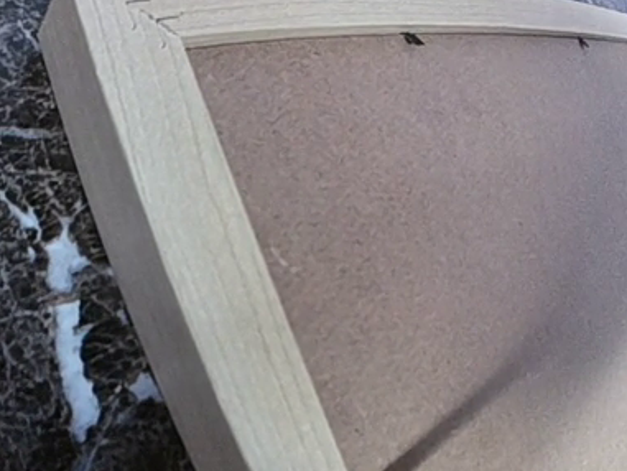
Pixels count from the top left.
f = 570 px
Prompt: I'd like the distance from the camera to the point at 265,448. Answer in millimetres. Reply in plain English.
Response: From the lens, the point at 265,448 is about 89 mm away.

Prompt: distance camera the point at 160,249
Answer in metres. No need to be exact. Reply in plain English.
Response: The point at 160,249 sits 0.09 m from the camera.

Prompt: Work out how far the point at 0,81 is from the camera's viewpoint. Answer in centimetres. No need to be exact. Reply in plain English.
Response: The point at 0,81 lies at roughly 10 cm from the camera.

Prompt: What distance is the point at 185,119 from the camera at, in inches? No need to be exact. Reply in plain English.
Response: Seen from the camera, the point at 185,119 lies at a depth of 4 in.

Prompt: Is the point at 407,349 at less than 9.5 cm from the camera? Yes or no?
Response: No.

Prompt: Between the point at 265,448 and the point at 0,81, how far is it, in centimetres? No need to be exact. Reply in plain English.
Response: From the point at 0,81 to the point at 265,448 it is 9 cm.

